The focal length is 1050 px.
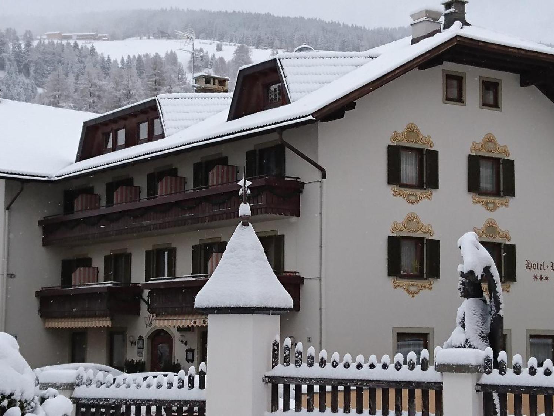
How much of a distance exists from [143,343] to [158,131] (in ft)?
24.9

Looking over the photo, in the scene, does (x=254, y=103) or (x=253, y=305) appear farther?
(x=254, y=103)

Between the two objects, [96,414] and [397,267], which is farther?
[397,267]

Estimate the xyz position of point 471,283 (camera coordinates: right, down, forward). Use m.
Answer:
(2.21, 0.86, 11.91)

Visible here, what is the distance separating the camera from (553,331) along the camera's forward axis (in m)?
30.1

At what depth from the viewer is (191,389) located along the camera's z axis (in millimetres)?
12475

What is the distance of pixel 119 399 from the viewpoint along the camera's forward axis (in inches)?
509

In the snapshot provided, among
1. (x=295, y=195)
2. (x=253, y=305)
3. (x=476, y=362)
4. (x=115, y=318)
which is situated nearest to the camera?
(x=476, y=362)

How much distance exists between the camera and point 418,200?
2834cm

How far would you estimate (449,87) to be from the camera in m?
29.5

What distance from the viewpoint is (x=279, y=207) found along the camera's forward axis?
2685 cm

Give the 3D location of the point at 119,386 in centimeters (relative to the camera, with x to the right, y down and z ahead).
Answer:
(-198, 224, 1311)

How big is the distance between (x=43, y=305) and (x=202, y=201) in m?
11.1

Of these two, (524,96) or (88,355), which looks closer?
(524,96)

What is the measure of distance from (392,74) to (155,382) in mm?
15726

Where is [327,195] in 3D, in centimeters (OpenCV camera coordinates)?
(129, -32, 2690)

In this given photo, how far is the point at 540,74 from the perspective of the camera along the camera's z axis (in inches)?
1185

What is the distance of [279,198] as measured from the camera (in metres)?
26.9

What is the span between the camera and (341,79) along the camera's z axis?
30364mm

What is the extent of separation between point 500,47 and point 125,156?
12368 millimetres

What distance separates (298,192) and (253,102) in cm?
489

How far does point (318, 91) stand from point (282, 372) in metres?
18.5

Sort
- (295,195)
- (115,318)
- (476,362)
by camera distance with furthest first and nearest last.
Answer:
(115,318) > (295,195) > (476,362)
